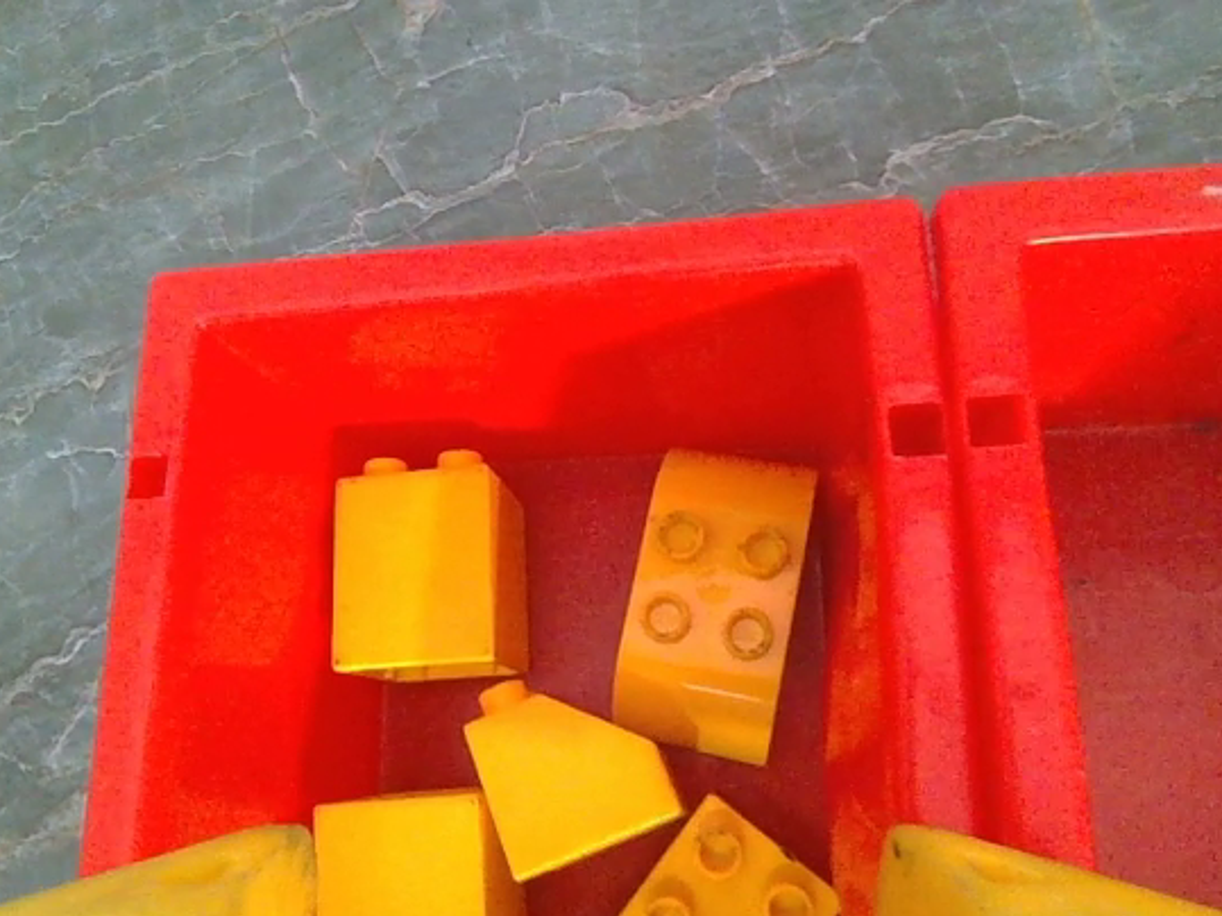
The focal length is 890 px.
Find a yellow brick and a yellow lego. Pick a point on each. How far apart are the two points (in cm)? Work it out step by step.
Yellow brick: at (422, 908), depth ≈ 15.6 cm
Yellow lego: at (429, 543), depth ≈ 17.0 cm
Difference across the image ≈ 6.4 cm
Depth difference = 17.0 - 15.6 = 1.4 cm
Straight-line distance = sqrt(difference across the image^2 + depth difference^2) = sqrt(6.4^2 + 1.4^2) = 6.6 cm
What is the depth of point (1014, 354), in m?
0.114
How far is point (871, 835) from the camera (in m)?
0.130
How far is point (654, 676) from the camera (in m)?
0.170
